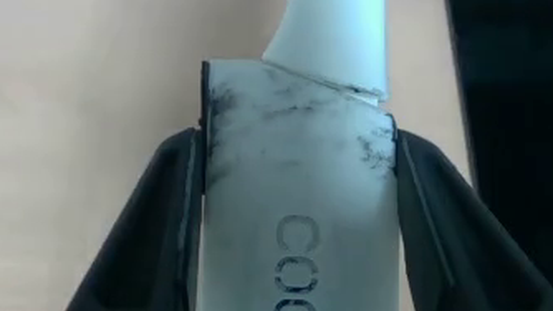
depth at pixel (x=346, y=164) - 13.7 cm
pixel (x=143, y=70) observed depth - 31.4 cm
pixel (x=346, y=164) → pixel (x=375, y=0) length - 4.6 cm
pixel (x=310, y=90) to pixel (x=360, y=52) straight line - 1.7 cm
